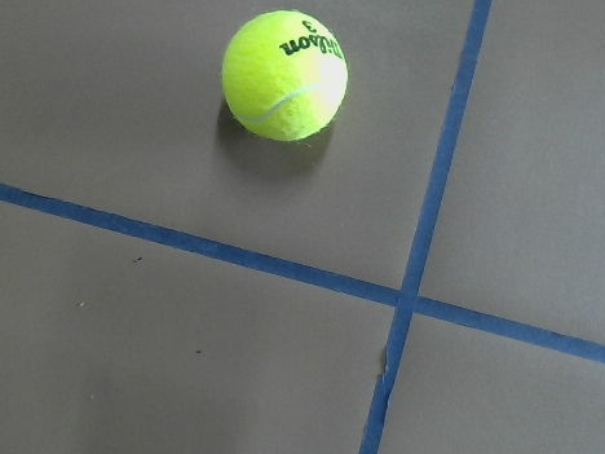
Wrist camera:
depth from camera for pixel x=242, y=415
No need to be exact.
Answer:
34 centimeters.
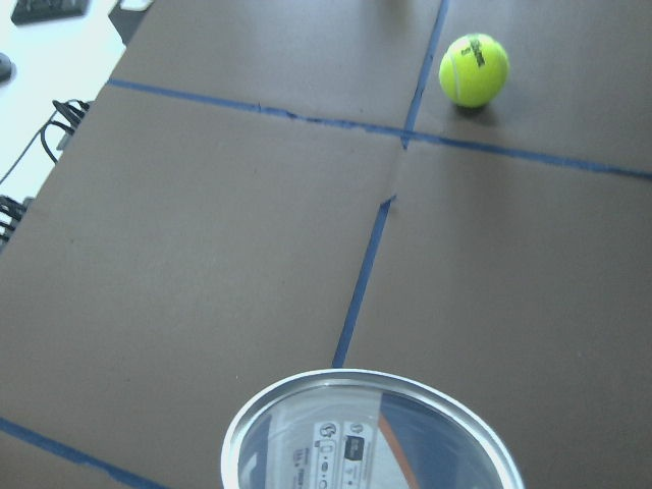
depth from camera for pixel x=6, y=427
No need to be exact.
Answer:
44 centimeters.
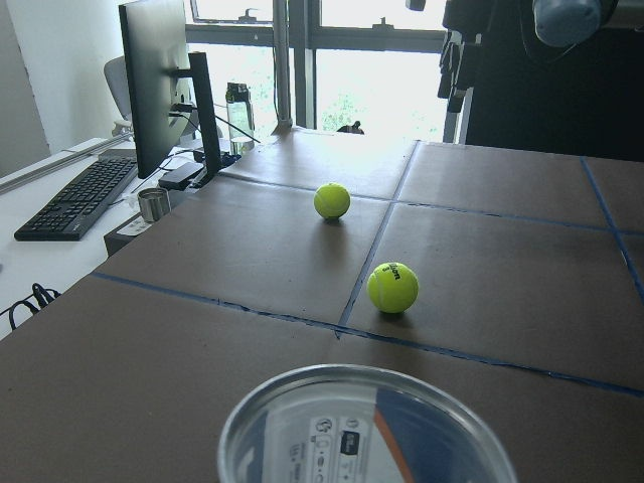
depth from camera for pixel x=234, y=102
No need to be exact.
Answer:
128 centimeters.
